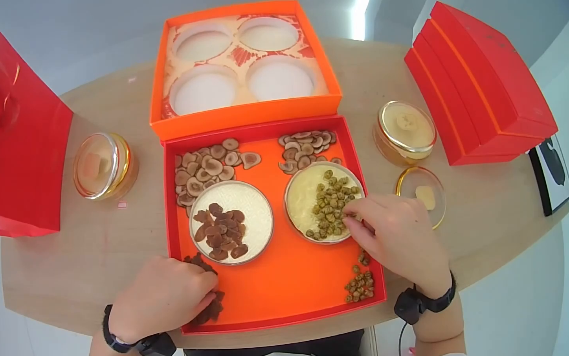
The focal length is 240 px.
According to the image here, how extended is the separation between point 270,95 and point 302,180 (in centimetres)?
16.3

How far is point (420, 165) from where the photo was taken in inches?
16.23

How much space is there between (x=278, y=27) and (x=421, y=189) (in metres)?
0.425

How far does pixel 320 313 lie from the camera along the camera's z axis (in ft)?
1.016

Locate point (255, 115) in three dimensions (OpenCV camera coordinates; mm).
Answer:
(-41, -92, 347)

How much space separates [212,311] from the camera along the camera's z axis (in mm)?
307

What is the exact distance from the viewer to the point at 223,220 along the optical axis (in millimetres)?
316

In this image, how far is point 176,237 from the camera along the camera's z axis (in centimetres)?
34.3

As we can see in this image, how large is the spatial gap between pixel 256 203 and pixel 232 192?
0.039 meters

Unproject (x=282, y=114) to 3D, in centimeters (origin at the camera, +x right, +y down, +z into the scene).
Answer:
(-0.1, -9.5, 35.5)

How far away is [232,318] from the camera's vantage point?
30.4 cm

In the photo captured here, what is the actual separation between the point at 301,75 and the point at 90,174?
40.6 centimetres

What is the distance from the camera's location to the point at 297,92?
0.402 m

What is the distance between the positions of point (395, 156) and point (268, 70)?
271mm

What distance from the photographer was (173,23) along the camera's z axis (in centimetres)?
39.3

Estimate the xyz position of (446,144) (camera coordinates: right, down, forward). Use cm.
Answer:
(34.4, -7.4, 42.5)

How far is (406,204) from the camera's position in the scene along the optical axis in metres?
0.248

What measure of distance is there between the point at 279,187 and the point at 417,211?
0.676ft
